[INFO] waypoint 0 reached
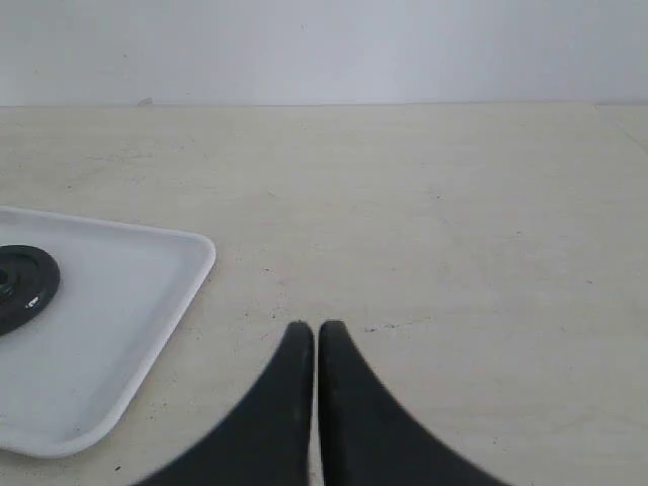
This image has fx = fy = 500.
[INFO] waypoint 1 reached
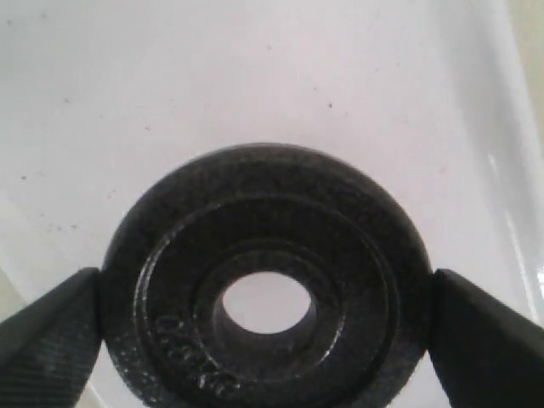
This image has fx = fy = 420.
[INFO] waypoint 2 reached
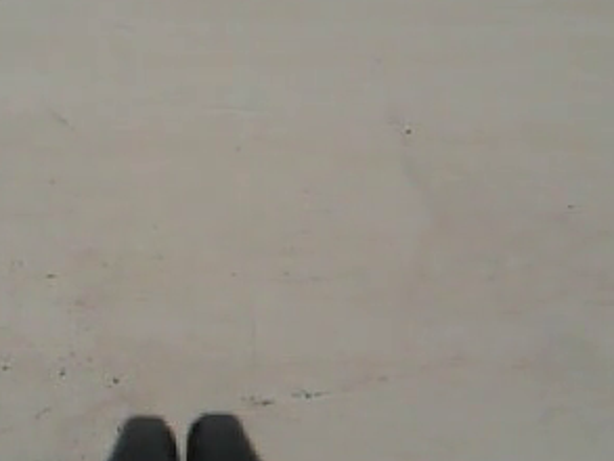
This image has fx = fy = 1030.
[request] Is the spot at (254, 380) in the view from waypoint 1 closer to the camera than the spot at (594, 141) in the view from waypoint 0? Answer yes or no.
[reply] Yes.
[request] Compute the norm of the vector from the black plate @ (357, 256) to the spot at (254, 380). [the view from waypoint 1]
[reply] 45 millimetres.
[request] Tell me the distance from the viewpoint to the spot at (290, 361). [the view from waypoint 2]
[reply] 362 millimetres.
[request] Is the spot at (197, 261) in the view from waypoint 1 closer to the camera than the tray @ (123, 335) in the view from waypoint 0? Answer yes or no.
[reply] Yes.
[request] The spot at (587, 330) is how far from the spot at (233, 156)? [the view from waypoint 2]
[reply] 166 millimetres.
